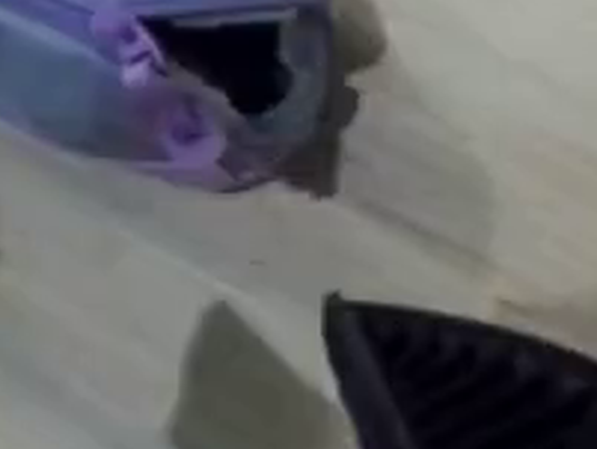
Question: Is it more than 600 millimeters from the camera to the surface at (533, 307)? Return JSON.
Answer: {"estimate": false}

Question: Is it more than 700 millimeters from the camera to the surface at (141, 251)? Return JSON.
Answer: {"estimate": false}

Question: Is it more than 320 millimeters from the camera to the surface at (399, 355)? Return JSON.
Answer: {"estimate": false}

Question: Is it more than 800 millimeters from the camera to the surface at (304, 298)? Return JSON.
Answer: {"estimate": false}

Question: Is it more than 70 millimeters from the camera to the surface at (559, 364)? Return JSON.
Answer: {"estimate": true}

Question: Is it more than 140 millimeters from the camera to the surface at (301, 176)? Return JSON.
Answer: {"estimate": true}

